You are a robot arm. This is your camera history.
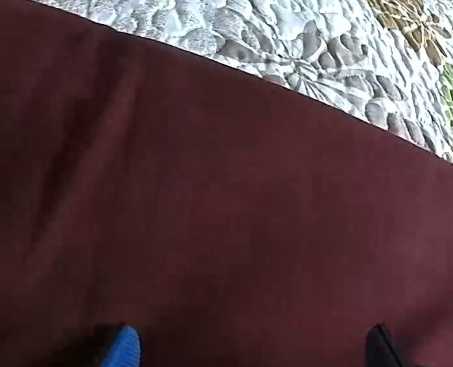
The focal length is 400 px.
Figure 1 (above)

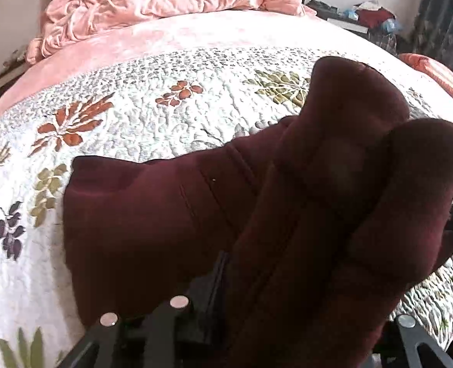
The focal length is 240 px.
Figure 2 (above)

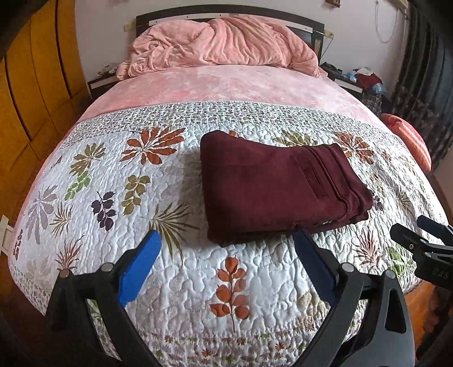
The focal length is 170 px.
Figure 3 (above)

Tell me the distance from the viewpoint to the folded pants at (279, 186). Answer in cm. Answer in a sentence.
The folded pants at (279, 186) sits 25.9 centimeters from the camera.
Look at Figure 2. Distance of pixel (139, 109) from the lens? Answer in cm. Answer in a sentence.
The range from the camera to pixel (139, 109) is 37.5 centimeters.
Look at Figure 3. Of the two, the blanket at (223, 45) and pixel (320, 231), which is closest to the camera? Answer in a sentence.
The blanket at (223, 45) and pixel (320, 231) differ in depth, and the closer of them is pixel (320, 231).
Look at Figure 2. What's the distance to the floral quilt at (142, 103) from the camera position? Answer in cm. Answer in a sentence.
Measured from the camera, the floral quilt at (142, 103) is 38.6 centimeters away.
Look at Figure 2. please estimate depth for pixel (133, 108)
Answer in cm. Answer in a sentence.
Relative to the camera, pixel (133, 108) sits at a depth of 37.7 centimeters.
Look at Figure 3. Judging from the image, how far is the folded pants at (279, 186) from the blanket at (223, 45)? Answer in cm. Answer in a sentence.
distance from the folded pants at (279, 186) to the blanket at (223, 45) is roughly 114.9 centimeters
